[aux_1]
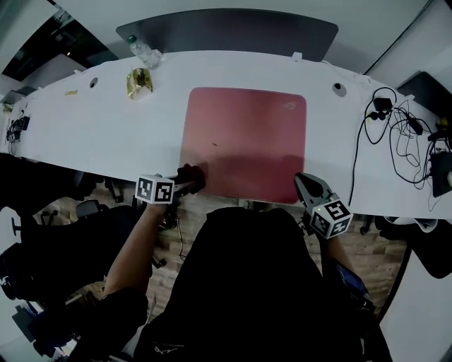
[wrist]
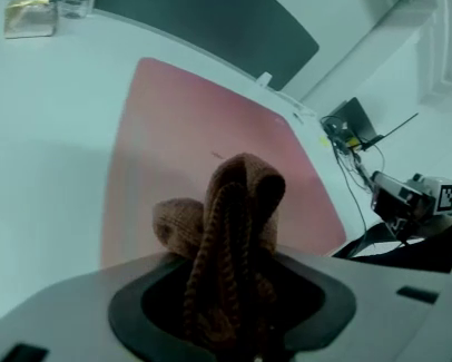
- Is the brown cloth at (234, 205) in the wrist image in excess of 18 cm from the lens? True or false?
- False.
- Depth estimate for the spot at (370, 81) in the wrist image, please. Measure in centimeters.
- 66.2 cm.
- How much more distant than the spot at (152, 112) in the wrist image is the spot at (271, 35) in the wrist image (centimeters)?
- 19.4 cm.
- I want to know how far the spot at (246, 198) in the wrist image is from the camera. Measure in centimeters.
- 7.0 cm.
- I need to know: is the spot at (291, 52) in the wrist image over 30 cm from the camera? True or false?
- True.
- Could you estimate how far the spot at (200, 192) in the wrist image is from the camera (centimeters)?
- 18.5 cm.
